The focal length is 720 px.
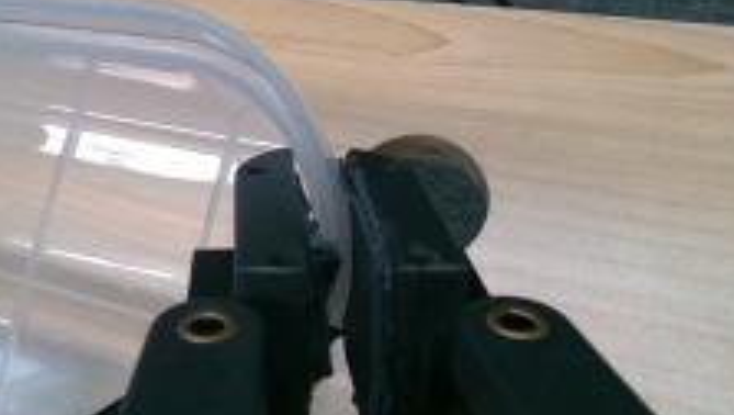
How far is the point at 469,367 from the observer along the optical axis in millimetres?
70

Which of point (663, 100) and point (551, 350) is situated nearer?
point (551, 350)

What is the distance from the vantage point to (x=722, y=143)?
0.245 metres

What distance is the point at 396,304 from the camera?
78 millimetres

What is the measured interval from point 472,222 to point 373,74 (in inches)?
2.76

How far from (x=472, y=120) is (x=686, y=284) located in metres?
0.084

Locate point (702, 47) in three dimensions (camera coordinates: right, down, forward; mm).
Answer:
(114, -55, 261)

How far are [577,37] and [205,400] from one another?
241 millimetres

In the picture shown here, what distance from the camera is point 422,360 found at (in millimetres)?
80

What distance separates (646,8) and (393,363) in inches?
42.90

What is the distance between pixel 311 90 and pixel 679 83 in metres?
0.128

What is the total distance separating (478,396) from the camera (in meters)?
0.068

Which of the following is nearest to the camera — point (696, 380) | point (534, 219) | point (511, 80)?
point (696, 380)

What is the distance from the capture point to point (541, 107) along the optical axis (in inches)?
10.22

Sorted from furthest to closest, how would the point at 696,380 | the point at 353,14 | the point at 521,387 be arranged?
the point at 353,14, the point at 696,380, the point at 521,387

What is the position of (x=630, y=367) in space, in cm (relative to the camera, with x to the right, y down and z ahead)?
(7.4, 4.5, 22.1)

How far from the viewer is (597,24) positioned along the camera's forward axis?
27.1 cm

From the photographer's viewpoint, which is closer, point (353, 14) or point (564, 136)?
point (564, 136)

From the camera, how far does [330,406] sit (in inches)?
8.81

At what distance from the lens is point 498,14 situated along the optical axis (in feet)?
0.917

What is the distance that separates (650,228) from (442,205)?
0.063 m

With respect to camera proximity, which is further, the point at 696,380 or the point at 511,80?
the point at 511,80

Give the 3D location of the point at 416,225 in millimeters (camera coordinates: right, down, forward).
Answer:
(5, 2, 87)
